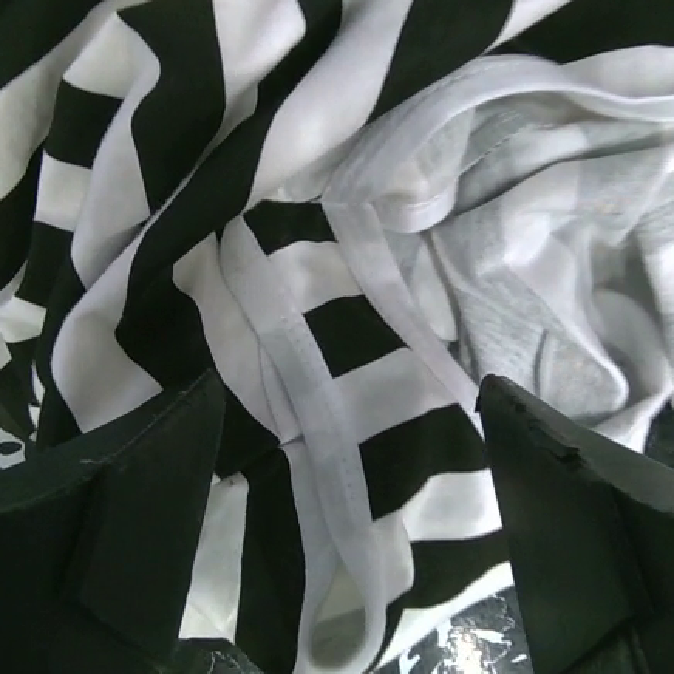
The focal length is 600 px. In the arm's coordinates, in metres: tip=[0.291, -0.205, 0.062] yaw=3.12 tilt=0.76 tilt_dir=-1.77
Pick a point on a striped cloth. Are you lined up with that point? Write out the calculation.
Striped cloth: at (127, 105)
Where the gripper would land if lowered vertically: (351, 384)
Gap right in the image ≈ -0.048 m
Gap up in the image ≈ 0.062 m
Image right, in the arm's axes = (cos(yaw), sin(yaw)) = (cos(3.12), sin(3.12)) = (-1.000, 0.022)
Image up, in the arm's axes = (-sin(yaw), cos(yaw)) = (-0.022, -1.000)
Move = gap right * image right + gap up * image up = -0.048 * (-1.000, 0.022) + 0.062 * (-0.022, -1.000) = (0.047, -0.063) m
Goal = tip + move = (0.291, -0.205) + (0.047, -0.063) = (0.338, -0.268) m
Length of the move = sqrt(0.047^2 + (-0.063)^2) = 0.079 m
Lined up (within 0.02 m)? 0.079 >= 0.02, so no
